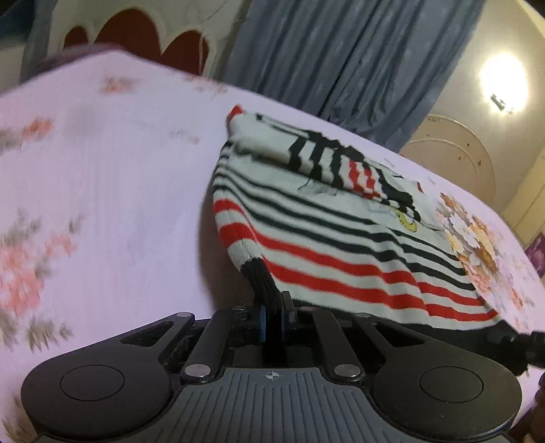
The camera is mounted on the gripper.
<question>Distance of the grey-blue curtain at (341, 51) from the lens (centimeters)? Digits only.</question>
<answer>133.7</answer>
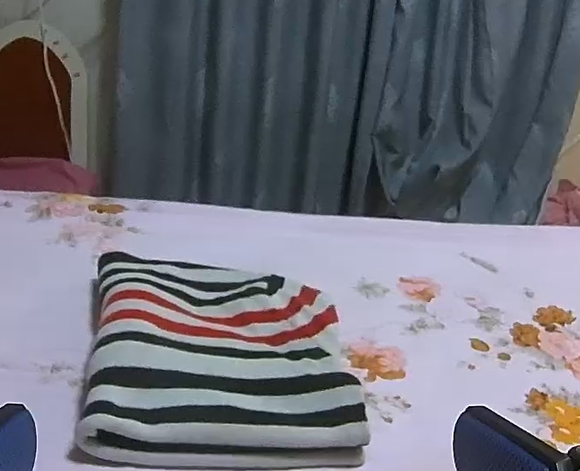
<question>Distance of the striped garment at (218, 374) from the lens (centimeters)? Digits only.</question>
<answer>49.7</answer>
